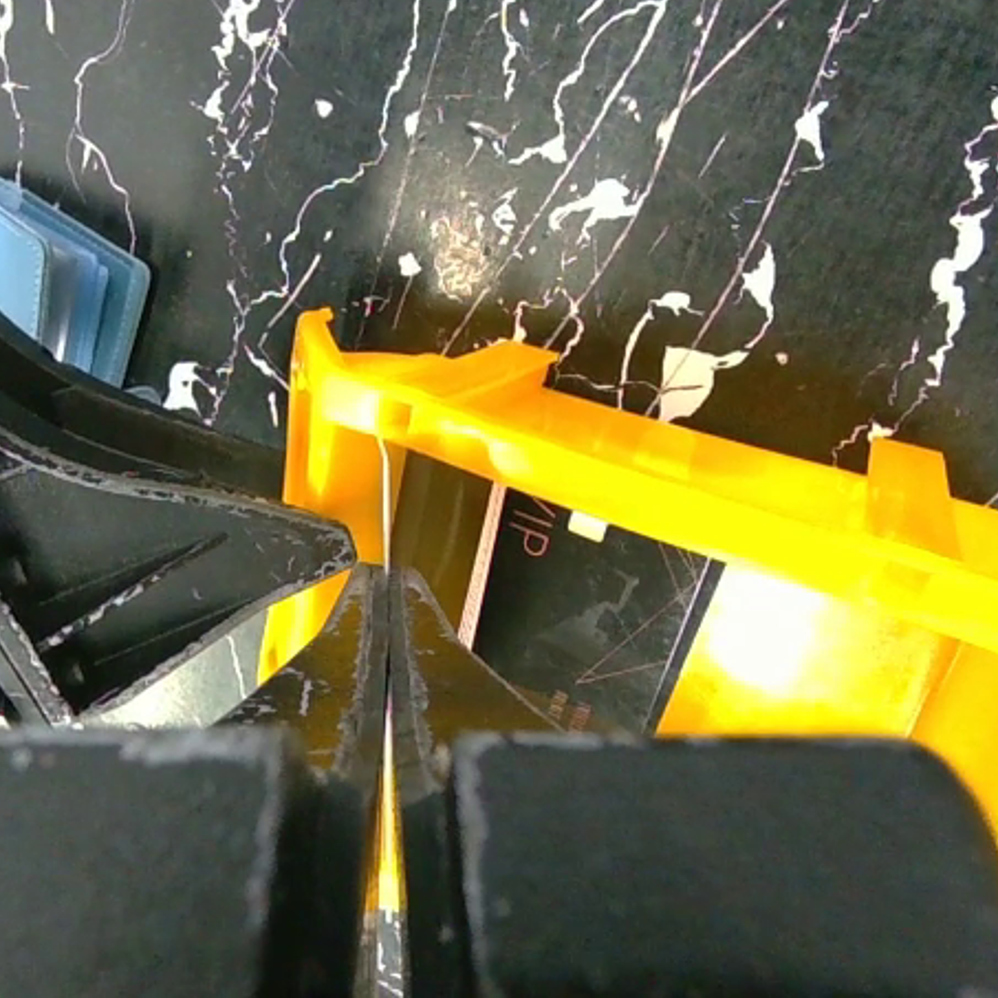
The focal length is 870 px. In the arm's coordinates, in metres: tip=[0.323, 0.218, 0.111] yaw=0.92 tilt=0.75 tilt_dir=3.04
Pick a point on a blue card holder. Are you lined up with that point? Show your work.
Blue card holder: at (56, 280)
Going straight down, the gripper lands at: (554, 467)
Gap right in the image ≈ -0.154 m
Gap up in the image ≈ 0.051 m
Image right, in the arm's axes = (cos(yaw), sin(yaw)) = (cos(0.92), sin(0.92)) = (0.606, 0.796)
Image up, in the arm's axes = (-sin(yaw), cos(yaw)) = (-0.796, 0.606)
Move = gap right × image right + gap up × image up = -0.154 × (0.606, 0.796) + 0.051 × (-0.796, 0.606) = (-0.134, -0.092) m
New position = tip + move = (0.323, 0.218) + (-0.134, -0.092) = (0.189, 0.126) m
Length of the move = √((-0.134)² + (-0.092)²) = 0.163 m
Lined up (within 0.02 m)? 0.163 ≥ 0.02, so no
